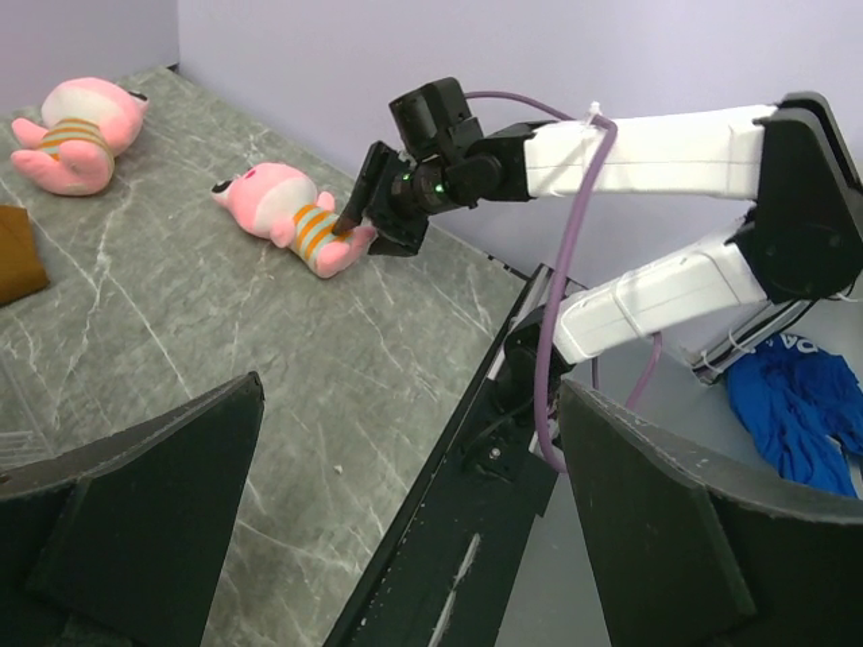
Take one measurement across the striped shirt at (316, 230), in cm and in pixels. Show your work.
True size ≈ 6.9 cm
Edges: (293, 250), (335, 214)
Apparent size = √((335 − 293)² + (250 − 214)²) = 55 px
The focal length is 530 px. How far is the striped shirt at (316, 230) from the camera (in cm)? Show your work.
Depth = focal length × true size ÷ apparent size = 530 × 6.9 ÷ 55 = 66.5 cm
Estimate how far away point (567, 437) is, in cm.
13.9
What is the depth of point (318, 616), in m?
0.44
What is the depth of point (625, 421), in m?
0.11
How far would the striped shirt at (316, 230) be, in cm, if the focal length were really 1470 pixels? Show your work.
Depth = focal length × true size ÷ apparent size = 1470 × 6.9 ÷ 55 = 184.4 cm
